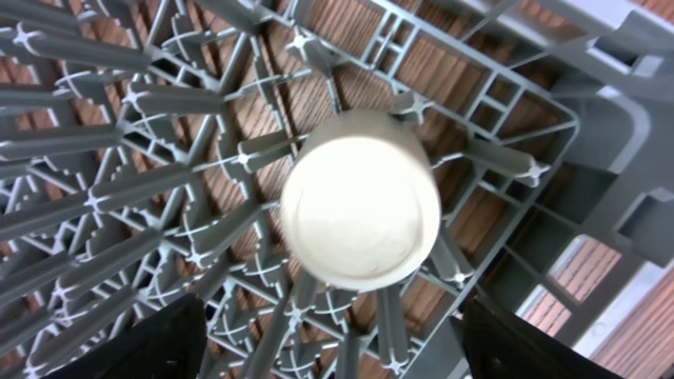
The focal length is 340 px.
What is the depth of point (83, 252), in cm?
25.5
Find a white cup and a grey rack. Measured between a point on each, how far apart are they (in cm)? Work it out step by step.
White cup: at (361, 200), depth ≈ 11.8 cm
Grey rack: at (158, 105), depth ≈ 17.1 cm
Gap across the image ≈ 10.8 cm
Depth gap = 17.1 - 11.8 = 5.3 cm
Total distance = √(gap across the image² + depth gap²) = √(10.8² + 5.3²) = 12.0 cm
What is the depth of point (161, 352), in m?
0.072
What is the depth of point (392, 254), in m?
0.122
